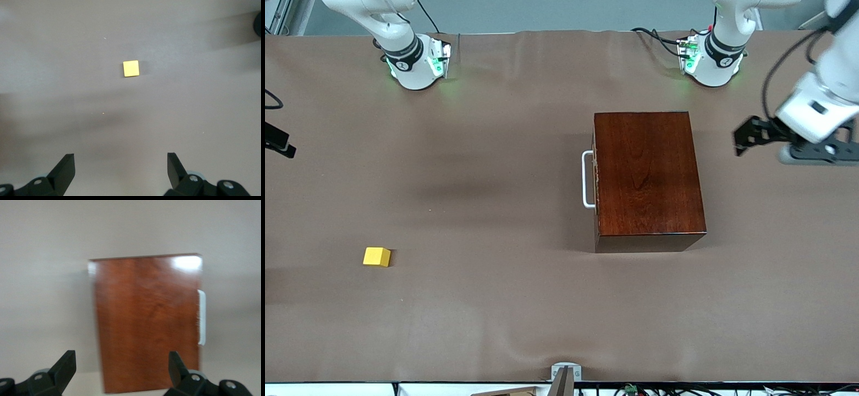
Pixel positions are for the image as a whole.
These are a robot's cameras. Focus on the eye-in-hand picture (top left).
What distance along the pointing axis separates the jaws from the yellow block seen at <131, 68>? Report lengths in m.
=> 0.383 metres.
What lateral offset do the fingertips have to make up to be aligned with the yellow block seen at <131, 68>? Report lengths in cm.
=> 1.3 centimetres to the right.
